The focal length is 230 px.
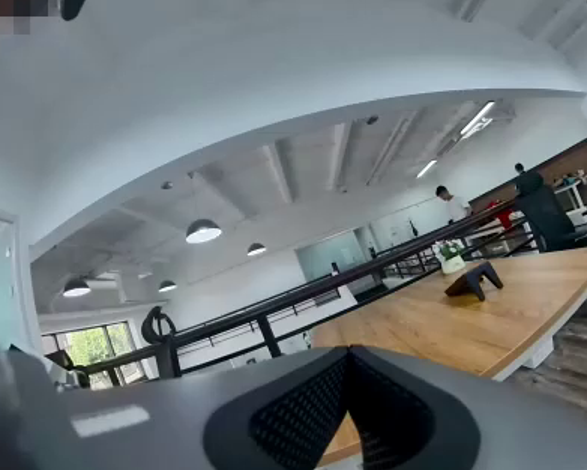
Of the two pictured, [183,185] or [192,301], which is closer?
[183,185]

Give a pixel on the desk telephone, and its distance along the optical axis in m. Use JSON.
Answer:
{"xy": [475, 283], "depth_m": 0.574}

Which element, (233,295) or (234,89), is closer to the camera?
(234,89)

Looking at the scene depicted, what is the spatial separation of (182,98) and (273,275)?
212.11 inches

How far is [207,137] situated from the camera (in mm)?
1628

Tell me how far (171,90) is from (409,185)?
6503mm

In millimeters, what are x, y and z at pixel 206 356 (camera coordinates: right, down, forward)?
(-2703, 3544, 6349)

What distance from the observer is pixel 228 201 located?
5.769m

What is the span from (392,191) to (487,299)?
6595 mm

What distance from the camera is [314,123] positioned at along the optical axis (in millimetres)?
1735

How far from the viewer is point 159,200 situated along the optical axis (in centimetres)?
470.6

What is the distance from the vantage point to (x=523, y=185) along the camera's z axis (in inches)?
46.48

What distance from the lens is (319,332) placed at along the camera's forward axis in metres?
1.101

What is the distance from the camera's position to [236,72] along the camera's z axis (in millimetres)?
1645

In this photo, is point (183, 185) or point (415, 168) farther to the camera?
point (415, 168)

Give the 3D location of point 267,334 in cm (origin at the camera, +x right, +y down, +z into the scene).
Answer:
(-17.9, 63.0, 141.6)

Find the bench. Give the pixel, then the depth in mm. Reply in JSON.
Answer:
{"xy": [512, 311], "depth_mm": 383}

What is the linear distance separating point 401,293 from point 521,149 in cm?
509.6

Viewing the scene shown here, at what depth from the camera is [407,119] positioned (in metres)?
4.079
